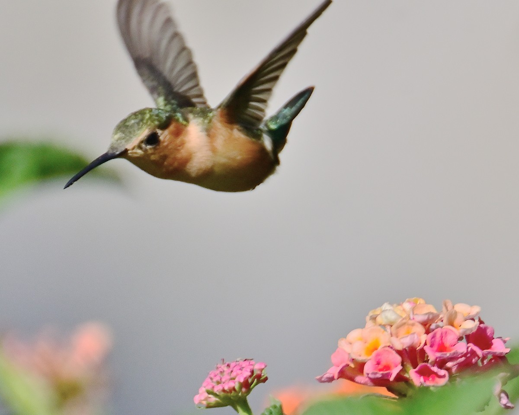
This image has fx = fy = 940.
**Question:** Find the depth of the magenta flower at (416, 347). Measure in mm. Answer in a sentence.
**Answer:** From the lens, the magenta flower at (416, 347) is about 170 mm away.

**Question:** what is distance between the magenta flower at (416, 347) and the pink blossom at (230, 383)
Measure in mm. Answer in a sentence.
**Answer:** A straight line from the magenta flower at (416, 347) to the pink blossom at (230, 383) would be 39 mm long.

**Question:** Measure the spot at pixel (133, 152) to the spot at pixel (402, 322), straight line. Measure in mm. Answer in a sentence.
**Answer:** The spot at pixel (133, 152) and the spot at pixel (402, 322) are 65 mm apart.

**Question:** Please estimate how far the spot at pixel (422, 335) lies from the spot at pixel (8, 173). Measure in mm. Answer in a sentence.
**Answer:** Measured in 3D, the distance from the spot at pixel (422, 335) to the spot at pixel (8, 173) is 82 mm.

**Question:** I want to know how far the pink blossom at (230, 383) is from the camera. Measure in mm. Answer in a sentence.
**Answer:** The distance between the lens and the pink blossom at (230, 383) is 187 mm.

**Question:** From this vantage point, how far off is the spot at pixel (402, 322)? Measure in mm. Answer in a sentence.
**Answer:** Along the camera's viewing axis, the spot at pixel (402, 322) is 172 mm out.

